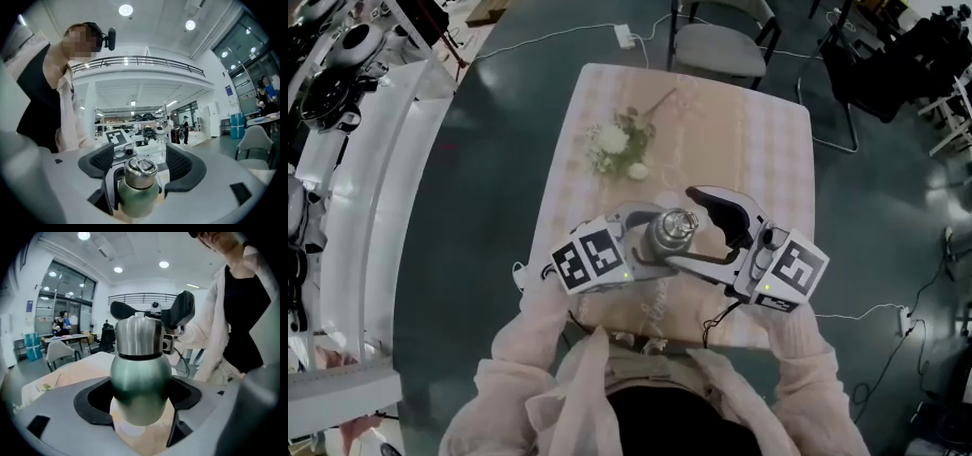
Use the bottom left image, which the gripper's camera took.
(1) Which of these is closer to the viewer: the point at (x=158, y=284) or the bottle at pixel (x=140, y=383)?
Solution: The bottle at pixel (x=140, y=383)
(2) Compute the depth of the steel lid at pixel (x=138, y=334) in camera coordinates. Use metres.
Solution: About 0.078 metres
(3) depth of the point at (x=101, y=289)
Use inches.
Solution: About 152.9 inches
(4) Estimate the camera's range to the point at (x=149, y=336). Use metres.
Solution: About 0.079 metres
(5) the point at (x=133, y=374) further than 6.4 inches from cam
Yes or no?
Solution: No
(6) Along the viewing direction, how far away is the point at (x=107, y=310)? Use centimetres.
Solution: About 514.1 centimetres
